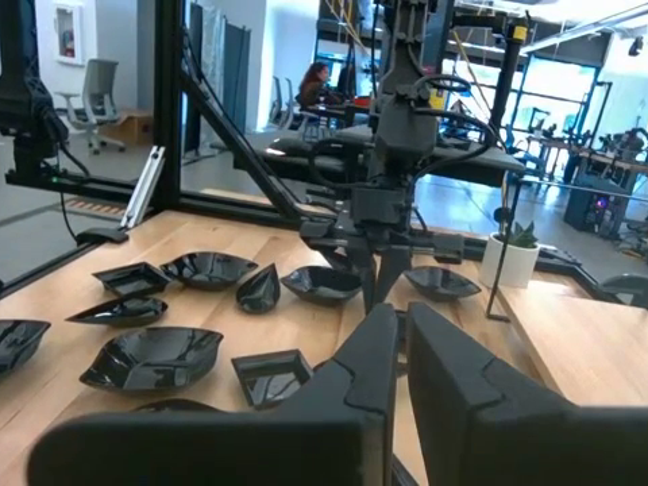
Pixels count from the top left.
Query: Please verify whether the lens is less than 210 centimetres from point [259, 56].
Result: no
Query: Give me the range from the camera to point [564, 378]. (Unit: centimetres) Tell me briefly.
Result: In this image, the depth of point [564, 378] is roughly 35.7 centimetres.
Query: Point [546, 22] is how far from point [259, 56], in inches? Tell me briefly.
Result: The Euclidean distance from point [259, 56] to point [546, 22] measures 114.5 inches.
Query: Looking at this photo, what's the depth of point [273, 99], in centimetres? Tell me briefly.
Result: The distance between the lens and point [273, 99] is 479.4 centimetres.
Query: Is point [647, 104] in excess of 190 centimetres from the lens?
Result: yes
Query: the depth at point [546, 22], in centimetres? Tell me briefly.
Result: Point [546, 22] appears at a camera distance of 417.9 centimetres.
